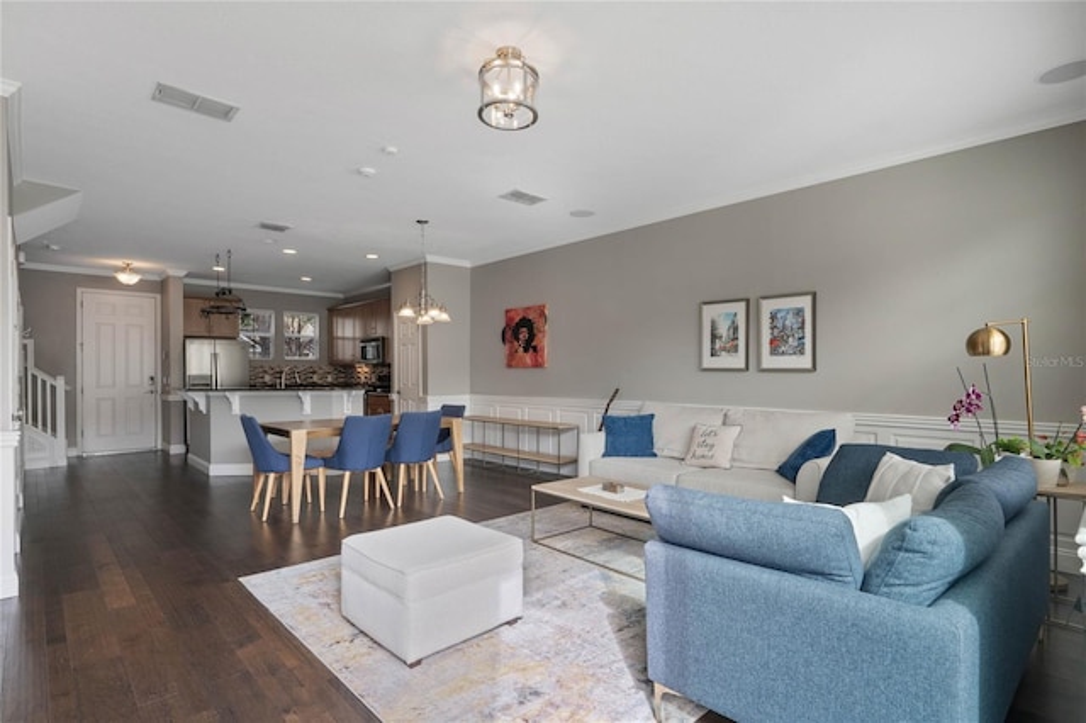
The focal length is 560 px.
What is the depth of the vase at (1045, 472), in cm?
292.0
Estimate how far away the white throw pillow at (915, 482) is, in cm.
244.5
